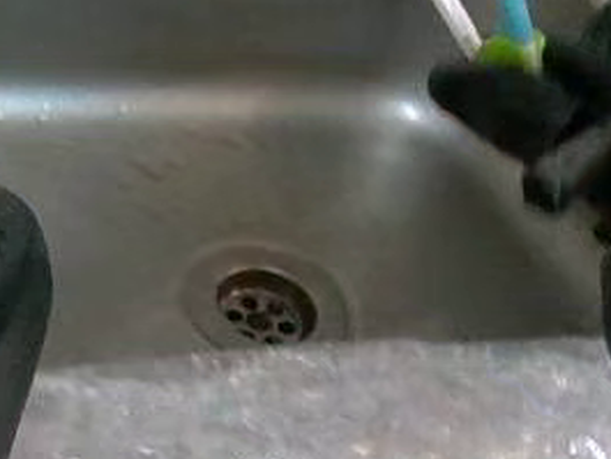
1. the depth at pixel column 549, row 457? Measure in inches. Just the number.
5.6
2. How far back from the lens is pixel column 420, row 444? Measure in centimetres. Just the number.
13.9
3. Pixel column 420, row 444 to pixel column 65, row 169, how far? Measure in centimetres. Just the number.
36.3
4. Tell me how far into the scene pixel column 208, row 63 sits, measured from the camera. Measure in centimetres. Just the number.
51.4
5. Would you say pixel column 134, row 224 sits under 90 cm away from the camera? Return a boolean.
true
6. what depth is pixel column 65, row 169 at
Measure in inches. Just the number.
18.4
